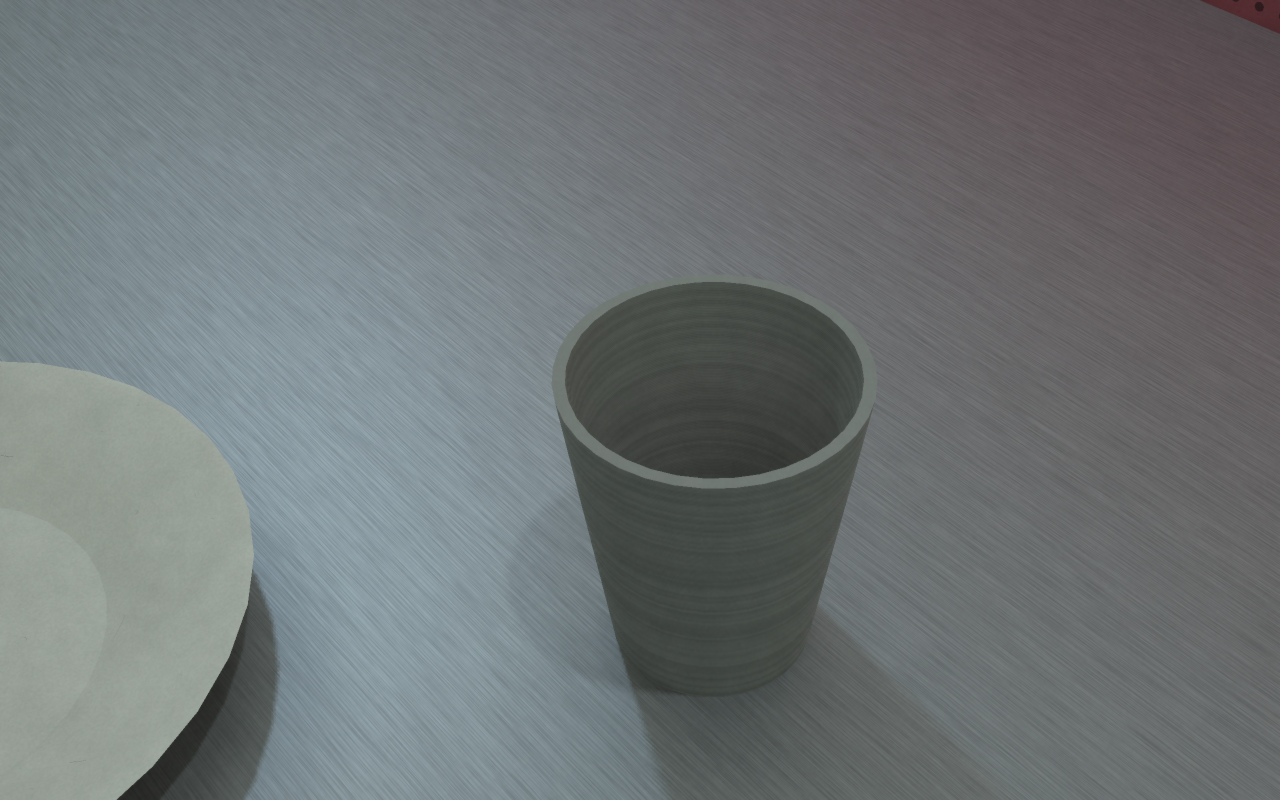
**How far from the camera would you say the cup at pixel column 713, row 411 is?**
408 mm.

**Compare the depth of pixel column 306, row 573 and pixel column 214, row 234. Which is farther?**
Pixel column 214, row 234.

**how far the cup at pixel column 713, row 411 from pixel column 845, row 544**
59 mm.

